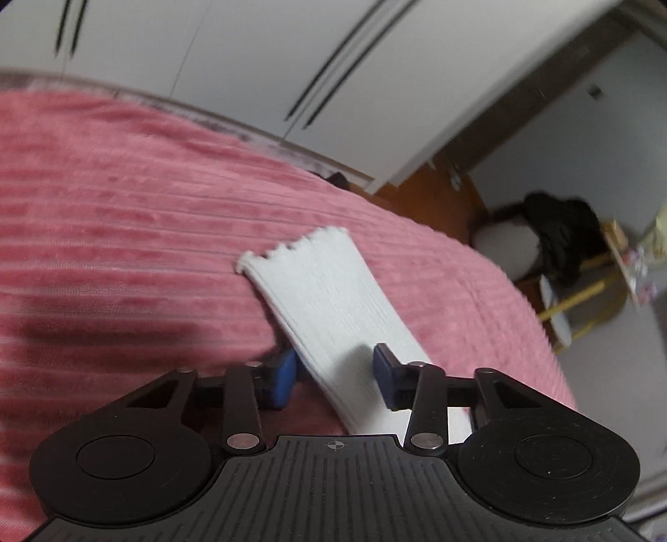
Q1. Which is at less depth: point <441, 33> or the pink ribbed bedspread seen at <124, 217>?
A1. the pink ribbed bedspread seen at <124, 217>

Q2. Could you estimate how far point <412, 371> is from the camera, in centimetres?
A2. roughly 10.6 centimetres

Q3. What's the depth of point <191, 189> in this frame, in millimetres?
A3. roughly 157 millimetres

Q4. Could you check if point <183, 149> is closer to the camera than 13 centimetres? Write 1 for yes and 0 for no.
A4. 0

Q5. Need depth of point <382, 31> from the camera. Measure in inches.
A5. roughly 24.7 inches

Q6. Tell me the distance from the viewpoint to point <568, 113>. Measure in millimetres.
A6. roughly 1411 millimetres

